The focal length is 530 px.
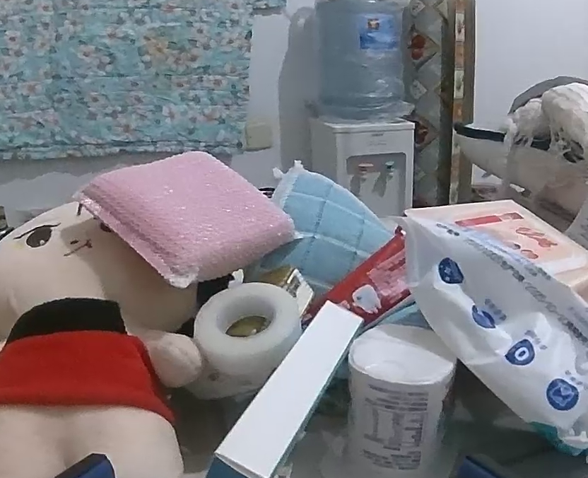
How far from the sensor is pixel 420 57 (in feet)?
5.339

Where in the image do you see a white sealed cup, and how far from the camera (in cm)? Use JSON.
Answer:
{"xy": [398, 413], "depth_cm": 20.0}

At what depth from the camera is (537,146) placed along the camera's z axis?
0.468 meters

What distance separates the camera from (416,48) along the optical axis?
161.9 centimetres

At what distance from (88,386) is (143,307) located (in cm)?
5.4

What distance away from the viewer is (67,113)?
5.066 feet

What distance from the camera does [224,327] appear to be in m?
0.245

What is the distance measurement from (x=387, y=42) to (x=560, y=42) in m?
0.782

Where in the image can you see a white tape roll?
[247,331]

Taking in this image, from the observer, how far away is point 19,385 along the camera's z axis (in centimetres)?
20.3

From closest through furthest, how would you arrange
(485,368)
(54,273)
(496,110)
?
(485,368)
(54,273)
(496,110)

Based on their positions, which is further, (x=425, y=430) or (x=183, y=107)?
(x=183, y=107)

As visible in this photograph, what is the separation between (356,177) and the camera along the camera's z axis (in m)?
1.653

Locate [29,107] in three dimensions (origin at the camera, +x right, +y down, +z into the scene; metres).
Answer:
(-0.804, -0.436, 1.498)

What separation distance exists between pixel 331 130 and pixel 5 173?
3.386 feet

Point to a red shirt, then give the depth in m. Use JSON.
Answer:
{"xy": [73, 370], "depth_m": 0.209}

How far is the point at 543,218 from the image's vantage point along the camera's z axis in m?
0.458

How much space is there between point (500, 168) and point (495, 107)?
57.00 inches

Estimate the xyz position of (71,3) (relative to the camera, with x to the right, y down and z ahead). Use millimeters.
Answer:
(-672, -760, 1469)

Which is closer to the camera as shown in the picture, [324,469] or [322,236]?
[324,469]
